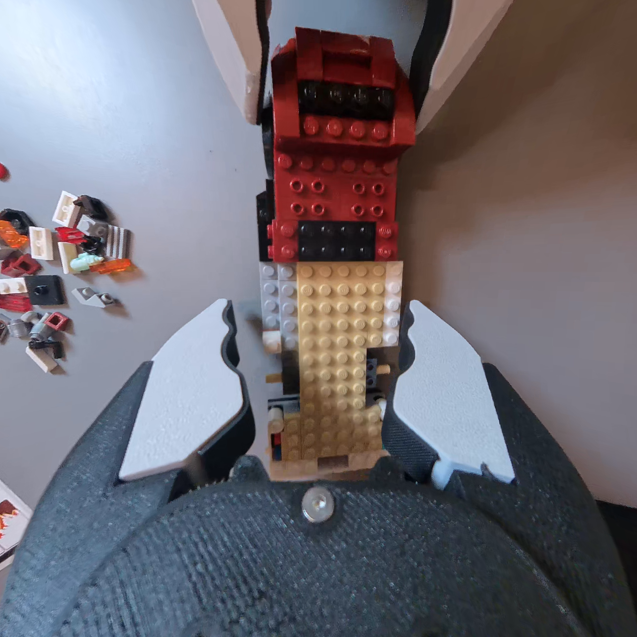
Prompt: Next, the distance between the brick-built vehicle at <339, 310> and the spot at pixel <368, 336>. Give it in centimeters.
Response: Looks like 1.9 centimeters.

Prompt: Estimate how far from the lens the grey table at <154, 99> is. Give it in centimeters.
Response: Close to 13.1 centimeters.

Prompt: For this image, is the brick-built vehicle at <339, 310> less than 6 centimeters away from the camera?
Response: No

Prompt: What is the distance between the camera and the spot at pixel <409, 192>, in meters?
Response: It's 0.136 meters away.

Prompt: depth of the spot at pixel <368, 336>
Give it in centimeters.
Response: Depth: 12.6 centimeters.

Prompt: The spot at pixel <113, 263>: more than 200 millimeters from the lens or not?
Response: No

